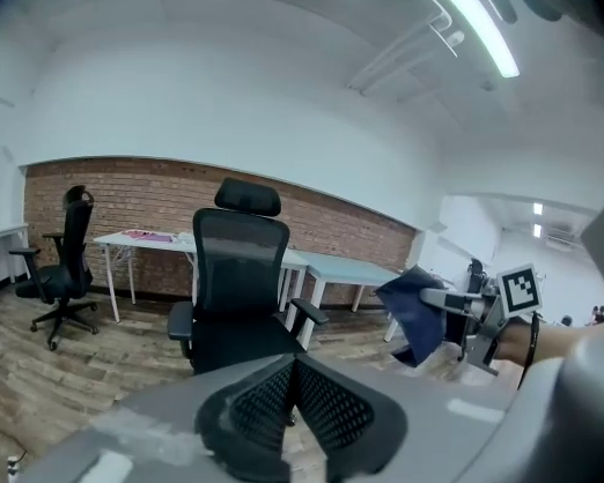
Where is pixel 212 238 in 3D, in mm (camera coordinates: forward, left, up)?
(768, 422, 22)

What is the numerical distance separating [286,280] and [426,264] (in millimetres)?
2361

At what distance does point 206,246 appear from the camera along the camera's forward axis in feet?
2.462

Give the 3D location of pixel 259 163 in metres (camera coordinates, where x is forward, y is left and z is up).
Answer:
(1.526, 0.372, 0.719)

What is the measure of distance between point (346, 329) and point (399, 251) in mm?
1517

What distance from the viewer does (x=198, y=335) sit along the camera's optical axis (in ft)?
2.039

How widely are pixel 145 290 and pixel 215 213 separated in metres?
1.442

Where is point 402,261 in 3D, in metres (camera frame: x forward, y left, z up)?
(2.598, -1.607, -0.286)

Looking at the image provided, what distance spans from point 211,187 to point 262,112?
84.1 centimetres

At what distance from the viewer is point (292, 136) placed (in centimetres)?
158.3

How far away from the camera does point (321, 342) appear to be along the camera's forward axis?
146.6 centimetres

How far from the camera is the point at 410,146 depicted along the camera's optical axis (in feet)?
6.951

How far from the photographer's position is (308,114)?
159.7cm

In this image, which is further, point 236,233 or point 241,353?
point 236,233

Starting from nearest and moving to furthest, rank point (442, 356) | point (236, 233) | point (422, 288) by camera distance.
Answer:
point (422, 288), point (236, 233), point (442, 356)

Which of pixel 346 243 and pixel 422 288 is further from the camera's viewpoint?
pixel 346 243

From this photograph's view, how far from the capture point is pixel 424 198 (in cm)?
235.9

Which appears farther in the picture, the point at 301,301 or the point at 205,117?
the point at 205,117

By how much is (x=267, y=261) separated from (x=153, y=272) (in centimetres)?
136.3

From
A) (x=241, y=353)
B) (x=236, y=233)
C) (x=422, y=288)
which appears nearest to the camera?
(x=422, y=288)

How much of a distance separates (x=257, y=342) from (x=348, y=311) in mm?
1858

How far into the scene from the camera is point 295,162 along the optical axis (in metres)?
1.640

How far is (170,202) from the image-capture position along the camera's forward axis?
4.513 ft
